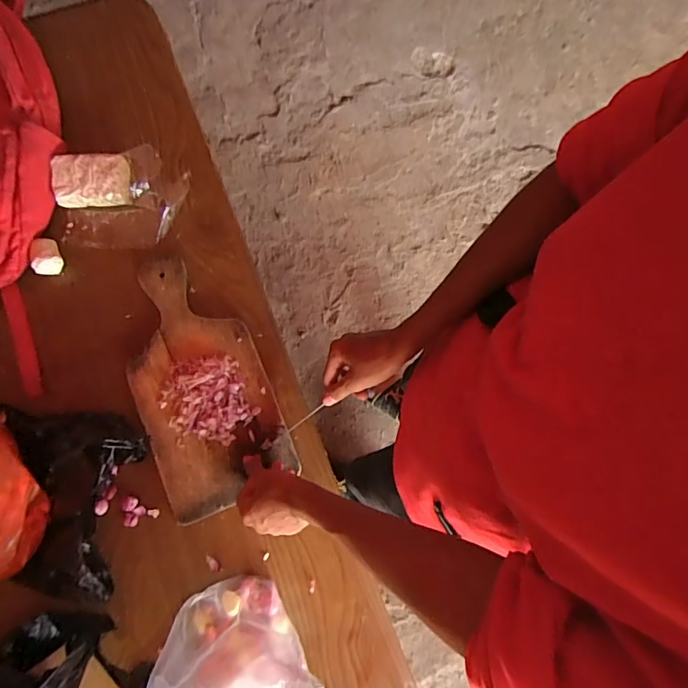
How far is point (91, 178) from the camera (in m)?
0.64
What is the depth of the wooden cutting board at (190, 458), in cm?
61.6
